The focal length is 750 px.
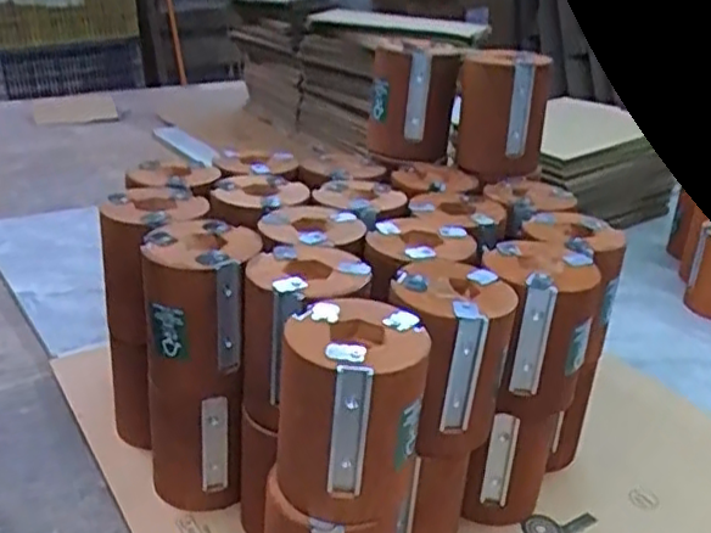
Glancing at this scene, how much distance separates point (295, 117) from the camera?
1.711 metres

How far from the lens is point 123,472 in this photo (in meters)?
0.601

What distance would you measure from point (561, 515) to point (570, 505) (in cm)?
1.8

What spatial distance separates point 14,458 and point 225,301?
274 millimetres

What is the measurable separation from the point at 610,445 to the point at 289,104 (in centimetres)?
122.5

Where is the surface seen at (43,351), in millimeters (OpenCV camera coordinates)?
(-328, 89, 785)

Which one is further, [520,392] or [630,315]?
[630,315]

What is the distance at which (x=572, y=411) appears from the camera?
0.618 m

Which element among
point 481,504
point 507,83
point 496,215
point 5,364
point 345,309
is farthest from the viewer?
point 5,364

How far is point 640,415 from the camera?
67.8cm

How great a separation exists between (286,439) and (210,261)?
5.35 inches

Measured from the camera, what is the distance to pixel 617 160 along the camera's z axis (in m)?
1.050

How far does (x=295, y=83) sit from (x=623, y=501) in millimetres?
1259

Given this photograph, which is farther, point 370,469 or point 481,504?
point 481,504

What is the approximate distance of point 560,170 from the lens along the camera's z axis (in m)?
0.998

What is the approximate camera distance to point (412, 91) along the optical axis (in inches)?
28.35

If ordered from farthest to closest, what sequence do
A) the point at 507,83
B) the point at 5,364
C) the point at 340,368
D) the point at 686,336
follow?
the point at 686,336 → the point at 5,364 → the point at 507,83 → the point at 340,368

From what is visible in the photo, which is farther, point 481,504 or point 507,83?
point 507,83

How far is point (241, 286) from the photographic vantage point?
496 millimetres

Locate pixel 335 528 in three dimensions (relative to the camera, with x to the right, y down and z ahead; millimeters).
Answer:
(-11, 146, 417)

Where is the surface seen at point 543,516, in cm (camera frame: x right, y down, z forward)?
(14.4, 19.2, 57.3)

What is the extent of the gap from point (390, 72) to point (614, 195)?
20.45 inches

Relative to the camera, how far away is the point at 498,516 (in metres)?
0.563
